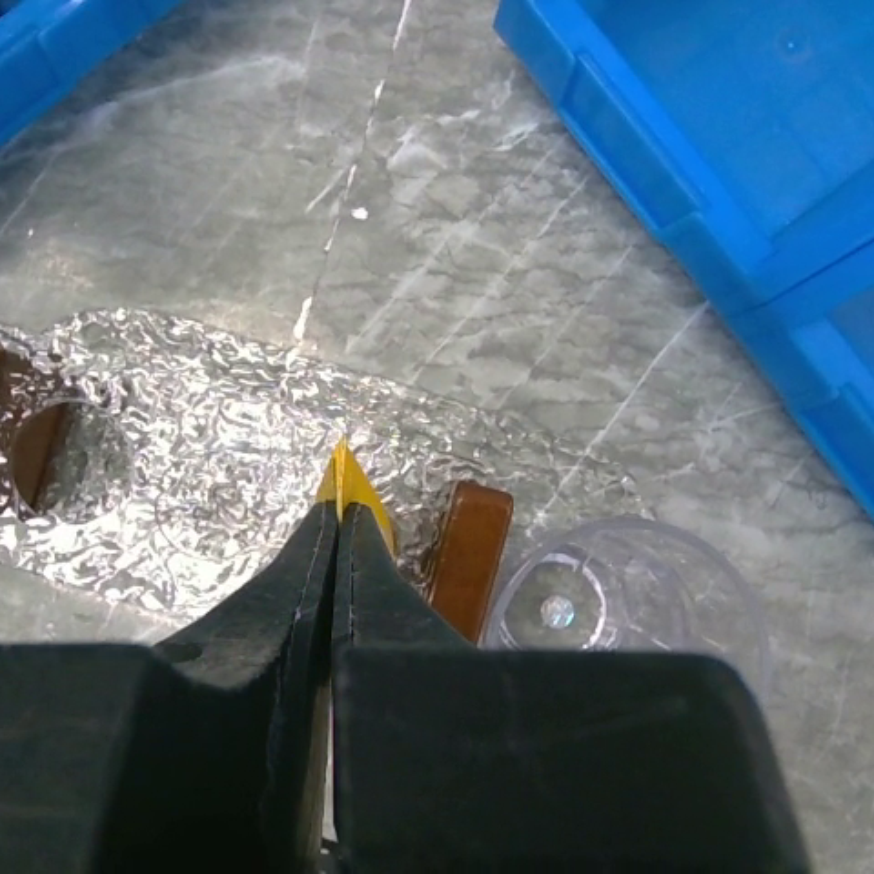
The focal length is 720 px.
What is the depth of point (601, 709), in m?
0.032
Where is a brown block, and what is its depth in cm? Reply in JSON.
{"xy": [468, 550], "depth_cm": 21.7}
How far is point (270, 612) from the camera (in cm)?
8.8
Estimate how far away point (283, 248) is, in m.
0.308
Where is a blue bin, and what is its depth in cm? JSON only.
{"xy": [19, 59], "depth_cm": 26.1}
